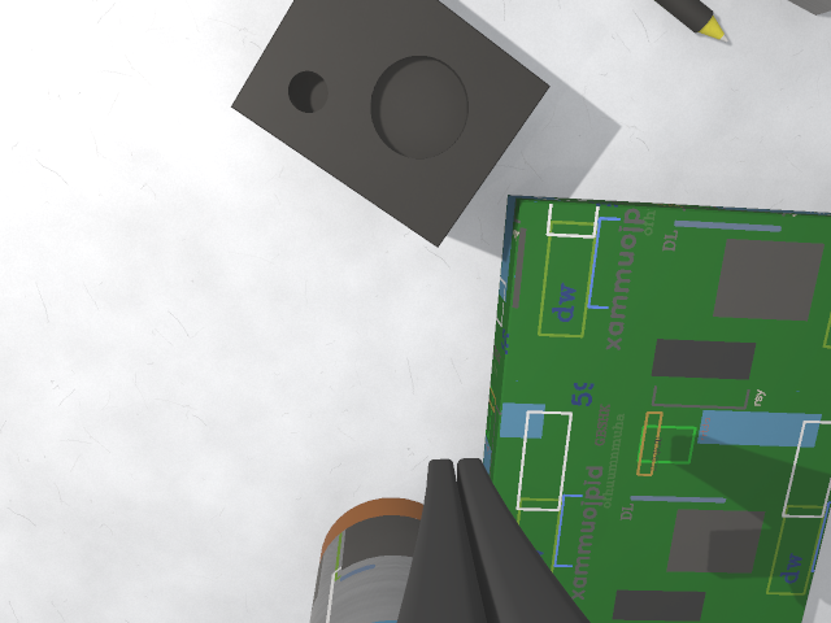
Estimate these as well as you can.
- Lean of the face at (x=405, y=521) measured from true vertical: 1 degree
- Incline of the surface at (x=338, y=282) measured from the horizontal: 0 degrees
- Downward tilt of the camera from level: 75 degrees
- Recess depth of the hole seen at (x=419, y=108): 0.4 centimetres
